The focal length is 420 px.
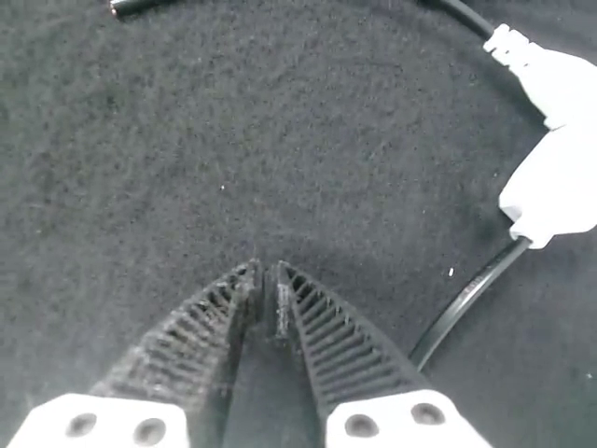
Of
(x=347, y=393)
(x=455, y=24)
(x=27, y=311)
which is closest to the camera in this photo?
(x=347, y=393)

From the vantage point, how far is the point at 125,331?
15.0 centimetres

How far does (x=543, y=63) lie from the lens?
0.532 ft

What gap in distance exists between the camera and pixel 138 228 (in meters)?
0.153

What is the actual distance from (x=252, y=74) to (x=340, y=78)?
33mm

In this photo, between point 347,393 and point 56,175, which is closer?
point 347,393

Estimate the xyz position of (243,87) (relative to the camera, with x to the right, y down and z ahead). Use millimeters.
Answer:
(-18, -49, 159)

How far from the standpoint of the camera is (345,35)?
16.4cm

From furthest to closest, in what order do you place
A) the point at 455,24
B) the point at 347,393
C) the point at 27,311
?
the point at 455,24 → the point at 27,311 → the point at 347,393

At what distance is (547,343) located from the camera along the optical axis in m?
0.162

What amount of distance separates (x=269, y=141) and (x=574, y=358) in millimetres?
142

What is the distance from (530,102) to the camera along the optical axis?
0.170 m

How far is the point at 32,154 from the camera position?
0.495ft

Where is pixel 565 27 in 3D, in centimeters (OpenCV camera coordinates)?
(11.0, -7.7, 17.1)

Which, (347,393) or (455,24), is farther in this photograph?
(455,24)

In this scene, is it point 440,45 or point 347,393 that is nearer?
point 347,393

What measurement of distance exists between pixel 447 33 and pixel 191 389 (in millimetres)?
157

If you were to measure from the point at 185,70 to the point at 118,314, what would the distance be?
0.091 meters

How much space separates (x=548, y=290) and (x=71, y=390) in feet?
0.585

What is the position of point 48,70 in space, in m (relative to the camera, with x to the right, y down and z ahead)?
(-0.088, -0.053, 0.153)

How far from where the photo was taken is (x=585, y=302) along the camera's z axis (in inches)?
6.40

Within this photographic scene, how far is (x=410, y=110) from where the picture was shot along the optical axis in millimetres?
164

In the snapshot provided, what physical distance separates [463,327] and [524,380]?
31 millimetres
